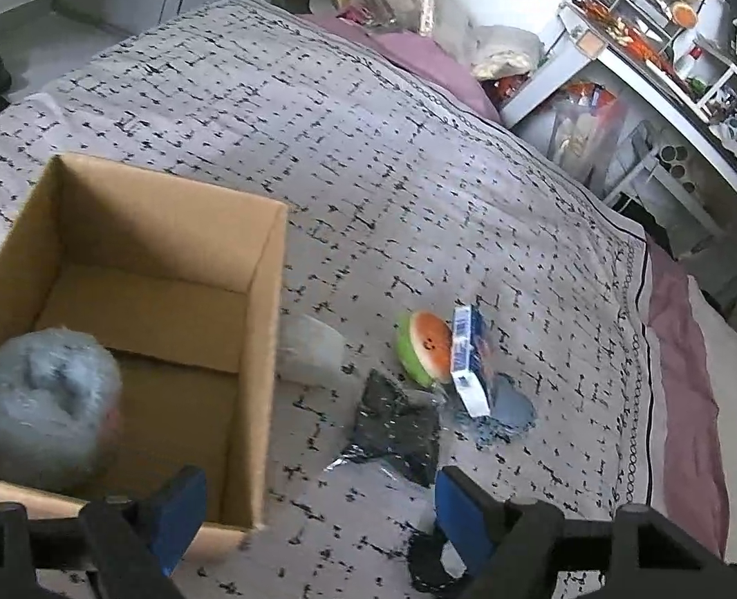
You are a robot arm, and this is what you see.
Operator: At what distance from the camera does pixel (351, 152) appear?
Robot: About 0.548 meters from the camera.
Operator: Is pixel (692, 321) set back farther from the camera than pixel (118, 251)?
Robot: Yes.
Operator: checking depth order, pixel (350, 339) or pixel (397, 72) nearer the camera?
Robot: Pixel (350, 339), by the look of it.
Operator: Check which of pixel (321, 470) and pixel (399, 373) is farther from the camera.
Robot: Pixel (399, 373), it's more distant.
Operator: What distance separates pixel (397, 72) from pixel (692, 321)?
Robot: 0.569 meters or so.
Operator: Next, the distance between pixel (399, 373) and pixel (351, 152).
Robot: Around 0.273 meters.
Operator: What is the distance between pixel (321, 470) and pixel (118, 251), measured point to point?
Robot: They're about 0.200 meters apart.
